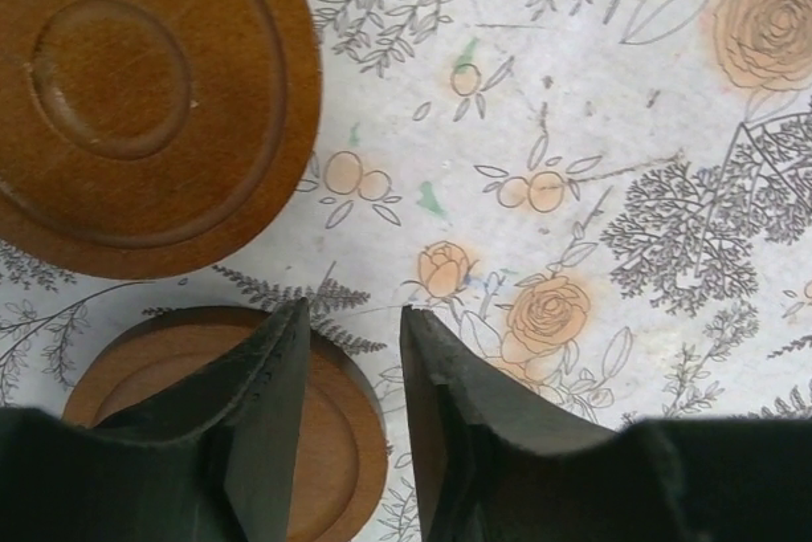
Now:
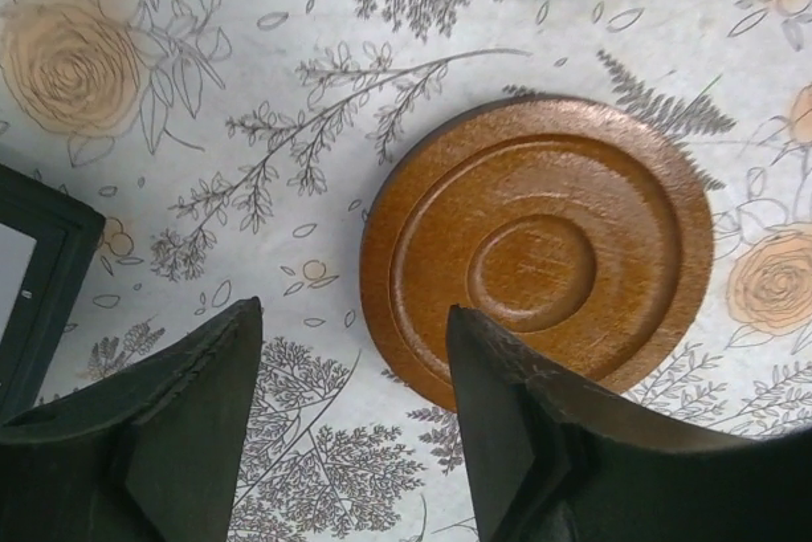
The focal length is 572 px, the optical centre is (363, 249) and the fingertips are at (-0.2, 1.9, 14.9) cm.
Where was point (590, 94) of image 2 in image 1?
[221, 301]
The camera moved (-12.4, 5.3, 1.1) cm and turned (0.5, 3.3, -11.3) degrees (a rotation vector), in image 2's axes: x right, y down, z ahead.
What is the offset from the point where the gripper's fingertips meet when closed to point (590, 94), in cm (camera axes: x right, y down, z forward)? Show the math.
Same point in image 1: (221, 301)
Lens distortion: small
Corrected for the turn = (221, 301) rotated by (-0.5, -3.3, 11.3) degrees = (177, 274)
Parallax in x = 177 - 590 = -413 px
Pixels from centre = 177 - 363 = -186 px
Depth = (focal length * move right - pixels from centre * move ahead) / parallax = (572 * (-12.4) - (-186) * 1.1) / (-413) = (-7092.8 - (-204.6)) / (-413) = -6888.2 / (-413) = 16.7 cm
Right of the camera = (x - centre x) * depth / focal length = (590 - 363) * 16.7 / 572 = 6.6 cm
Down from the camera = (y - centre y) * depth / focal length = (94 - 249) * 16.7 / 572 = -4.5 cm
Offset = (right, down, depth) - fingertips = (6.6, -4.5, 16.7) - (-0.2, 1.9, 14.9) = (6.8, -6.4, 1.8) cm
Between the fingers? no
